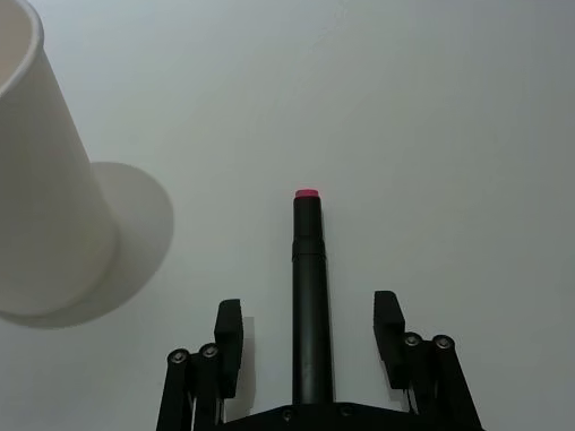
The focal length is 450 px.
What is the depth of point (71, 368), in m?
0.193
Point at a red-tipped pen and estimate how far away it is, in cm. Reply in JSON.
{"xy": [308, 272], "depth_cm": 20.1}
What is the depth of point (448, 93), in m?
0.292
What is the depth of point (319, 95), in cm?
28.9
